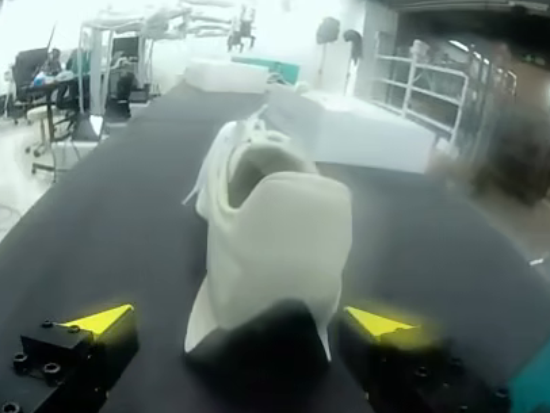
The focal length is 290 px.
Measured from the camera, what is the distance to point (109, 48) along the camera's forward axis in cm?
171.4

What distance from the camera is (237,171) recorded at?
167 millimetres

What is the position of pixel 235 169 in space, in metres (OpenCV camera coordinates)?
(-0.024, -0.022, 0.167)

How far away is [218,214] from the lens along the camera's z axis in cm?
13.9

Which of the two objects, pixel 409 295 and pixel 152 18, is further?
pixel 152 18

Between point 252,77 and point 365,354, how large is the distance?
4.440 feet

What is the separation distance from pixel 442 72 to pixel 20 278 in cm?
425.3

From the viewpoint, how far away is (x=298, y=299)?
0.375ft

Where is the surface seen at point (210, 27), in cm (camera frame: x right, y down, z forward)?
(-64.1, -193.7, 259.8)

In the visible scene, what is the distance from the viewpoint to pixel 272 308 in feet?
0.380

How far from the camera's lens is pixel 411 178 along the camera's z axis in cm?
53.5

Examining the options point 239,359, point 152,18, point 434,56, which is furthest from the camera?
point 434,56

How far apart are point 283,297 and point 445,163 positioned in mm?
3592

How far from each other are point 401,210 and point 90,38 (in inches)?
88.63

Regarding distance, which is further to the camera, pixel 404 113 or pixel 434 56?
pixel 404 113

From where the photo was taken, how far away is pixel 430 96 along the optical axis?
11.102ft

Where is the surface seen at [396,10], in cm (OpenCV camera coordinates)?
(230.3, -349.1, 392.4)

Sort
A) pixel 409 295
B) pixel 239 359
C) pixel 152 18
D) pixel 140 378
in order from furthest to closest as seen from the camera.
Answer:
pixel 152 18 → pixel 409 295 → pixel 239 359 → pixel 140 378

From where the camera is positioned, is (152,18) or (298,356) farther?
(152,18)

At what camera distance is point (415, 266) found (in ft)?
0.906

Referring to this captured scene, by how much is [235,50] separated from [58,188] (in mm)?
2052

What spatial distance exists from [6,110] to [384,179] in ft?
18.527

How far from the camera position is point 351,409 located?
0.135 metres
